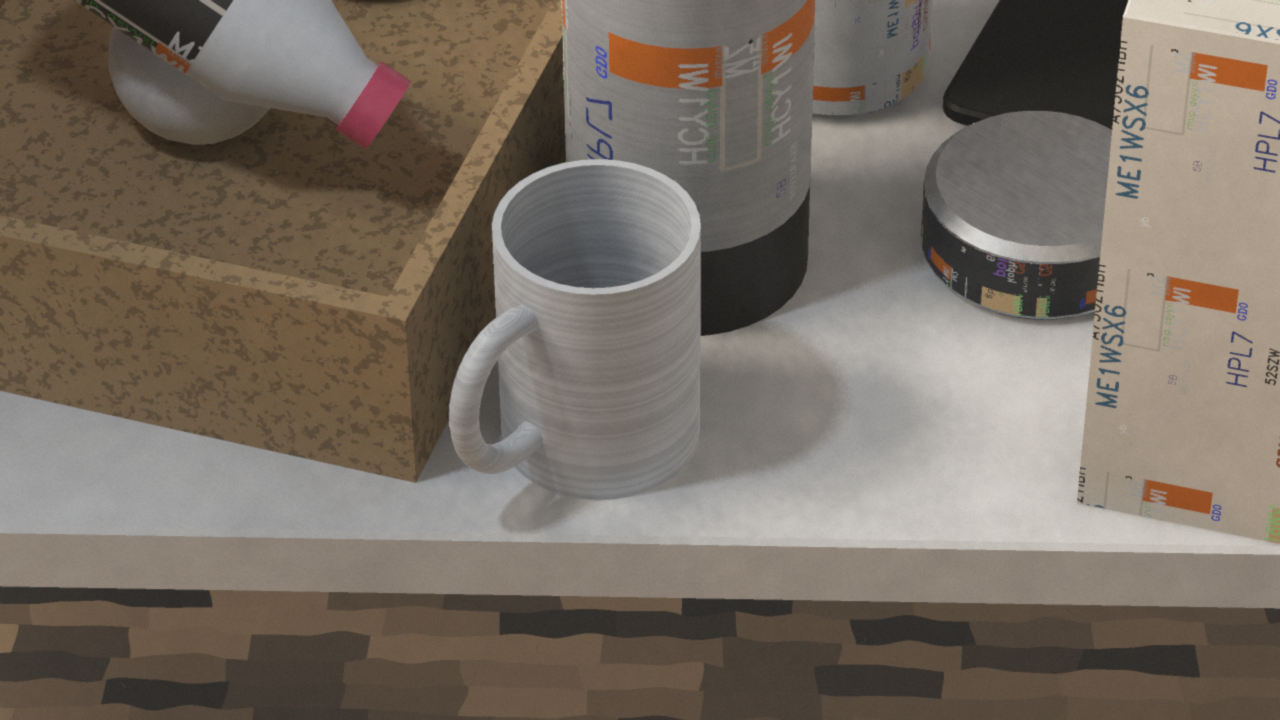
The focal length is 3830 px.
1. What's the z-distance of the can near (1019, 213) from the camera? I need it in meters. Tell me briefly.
It's roughly 1.37 m from the lens.
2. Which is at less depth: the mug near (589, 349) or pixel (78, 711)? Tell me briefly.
The mug near (589, 349) is closest.
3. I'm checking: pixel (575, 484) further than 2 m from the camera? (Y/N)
N
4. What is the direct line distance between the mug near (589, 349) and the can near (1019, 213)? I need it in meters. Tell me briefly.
That's roughly 0.19 m.
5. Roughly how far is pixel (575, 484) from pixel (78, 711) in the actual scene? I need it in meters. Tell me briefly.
That's roughly 1.17 m.
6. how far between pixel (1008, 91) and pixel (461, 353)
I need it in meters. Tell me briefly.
roughly 0.26 m
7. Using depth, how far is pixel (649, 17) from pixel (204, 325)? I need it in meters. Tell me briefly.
Around 0.18 m, point to point.
